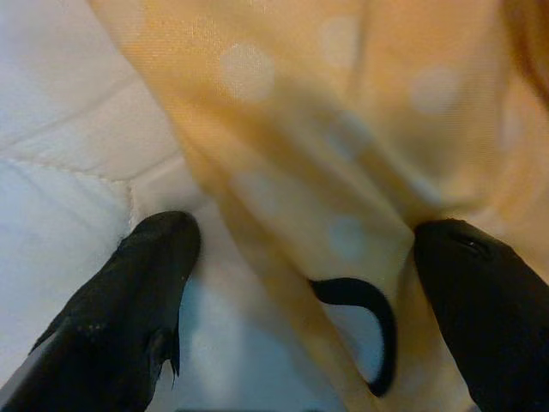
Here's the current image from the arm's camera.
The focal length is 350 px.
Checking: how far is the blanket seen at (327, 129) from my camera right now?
84mm from the camera.
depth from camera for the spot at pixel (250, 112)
I'd estimate 83mm.
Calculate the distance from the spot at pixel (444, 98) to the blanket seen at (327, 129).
Straight line: 30mm.
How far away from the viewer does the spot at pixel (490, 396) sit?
Estimated at 69mm.
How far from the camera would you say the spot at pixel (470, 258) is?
75mm or so.
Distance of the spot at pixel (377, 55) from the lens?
The depth is 84mm.
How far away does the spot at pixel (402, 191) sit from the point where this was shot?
It's about 91mm away.
